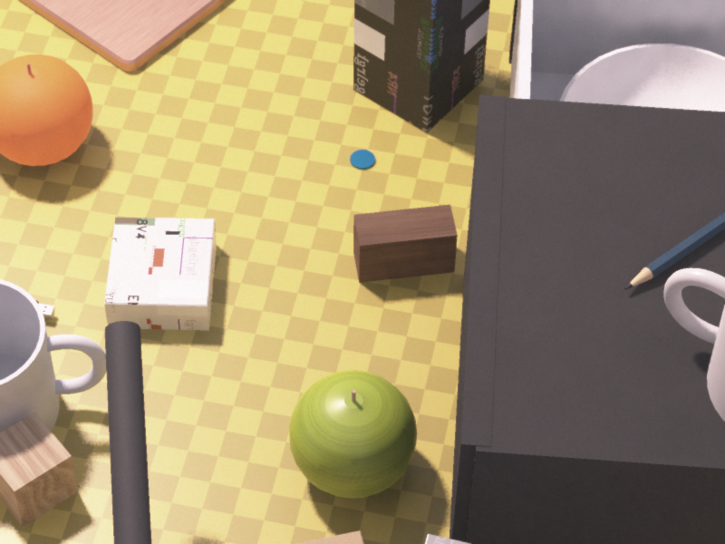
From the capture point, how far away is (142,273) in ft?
4.469

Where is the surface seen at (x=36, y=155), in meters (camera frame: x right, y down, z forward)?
(-0.238, -0.085, 1.423)

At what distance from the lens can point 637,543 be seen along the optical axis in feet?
3.780

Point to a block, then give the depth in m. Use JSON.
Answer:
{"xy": [404, 243], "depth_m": 1.369}

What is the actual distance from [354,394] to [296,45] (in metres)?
0.405

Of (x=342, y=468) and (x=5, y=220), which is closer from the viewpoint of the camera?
(x=342, y=468)

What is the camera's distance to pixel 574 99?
142.9cm

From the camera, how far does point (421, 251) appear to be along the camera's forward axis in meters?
1.379

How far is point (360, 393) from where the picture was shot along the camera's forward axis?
1.244m

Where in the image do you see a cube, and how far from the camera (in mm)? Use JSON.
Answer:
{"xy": [33, 470], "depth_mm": 1245}

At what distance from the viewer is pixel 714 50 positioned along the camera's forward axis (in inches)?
57.82

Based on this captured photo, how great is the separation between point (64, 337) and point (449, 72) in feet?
1.231

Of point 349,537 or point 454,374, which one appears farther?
point 454,374

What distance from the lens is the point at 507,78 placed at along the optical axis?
152.4 cm

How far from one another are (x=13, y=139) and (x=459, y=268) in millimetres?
337

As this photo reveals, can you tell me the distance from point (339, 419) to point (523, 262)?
6.35 inches

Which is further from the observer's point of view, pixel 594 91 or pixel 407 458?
pixel 594 91

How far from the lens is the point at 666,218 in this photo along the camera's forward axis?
119.5 centimetres

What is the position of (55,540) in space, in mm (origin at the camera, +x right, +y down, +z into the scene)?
(-199, 174, 1262)
